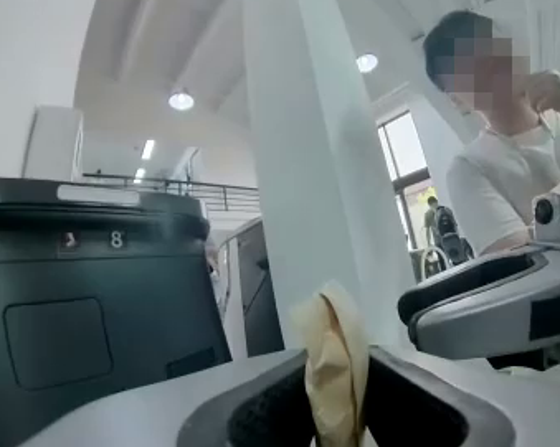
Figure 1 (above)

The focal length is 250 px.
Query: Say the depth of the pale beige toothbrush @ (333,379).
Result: roughly 0.077 m
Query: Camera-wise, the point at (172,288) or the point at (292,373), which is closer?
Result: the point at (292,373)
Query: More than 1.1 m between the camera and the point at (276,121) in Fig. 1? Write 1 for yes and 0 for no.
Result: 0
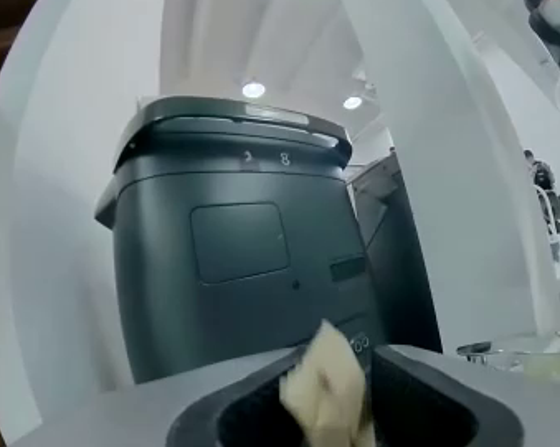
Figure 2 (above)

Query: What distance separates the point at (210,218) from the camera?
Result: roughly 0.394 m
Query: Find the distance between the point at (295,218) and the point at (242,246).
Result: roughly 0.117 m
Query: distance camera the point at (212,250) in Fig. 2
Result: roughly 0.382 m
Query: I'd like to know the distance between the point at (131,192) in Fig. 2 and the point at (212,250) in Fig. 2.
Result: roughly 0.153 m
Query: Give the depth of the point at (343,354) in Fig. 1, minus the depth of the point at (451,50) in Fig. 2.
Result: -0.298 m
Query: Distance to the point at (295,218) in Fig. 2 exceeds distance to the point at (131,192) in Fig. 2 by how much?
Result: roughly 0.095 m
